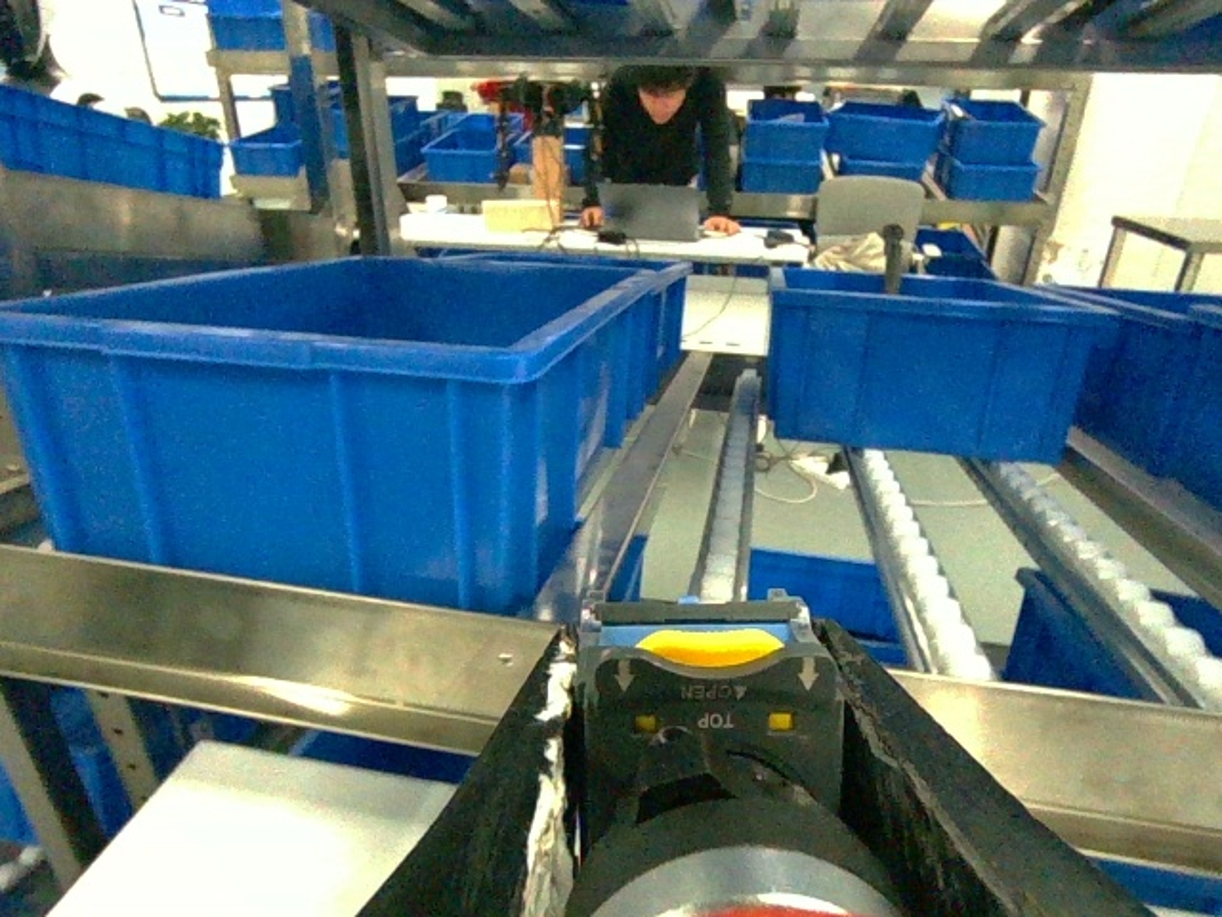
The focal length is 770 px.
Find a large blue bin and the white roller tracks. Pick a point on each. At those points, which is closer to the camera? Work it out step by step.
Large blue bin: pixel (346, 411), depth: about 41.0 cm
White roller tracks: pixel (919, 574), depth: about 66.7 cm
Depths: 41.0 < 66.7
Closer: large blue bin
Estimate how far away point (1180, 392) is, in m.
0.773
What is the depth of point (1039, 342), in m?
0.780
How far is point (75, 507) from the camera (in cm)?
47.3
